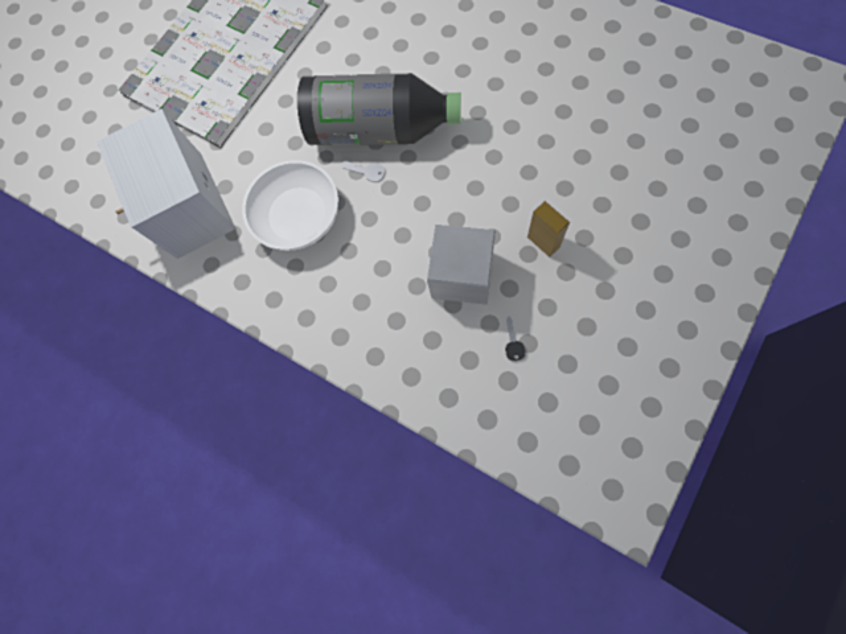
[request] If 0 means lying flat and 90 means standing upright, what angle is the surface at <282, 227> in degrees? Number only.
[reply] 1
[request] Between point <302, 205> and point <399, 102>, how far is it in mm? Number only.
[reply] 142
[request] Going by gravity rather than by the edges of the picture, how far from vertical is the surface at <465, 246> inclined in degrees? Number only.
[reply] 90
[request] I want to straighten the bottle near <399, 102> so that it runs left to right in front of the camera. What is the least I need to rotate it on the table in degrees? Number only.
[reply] 3
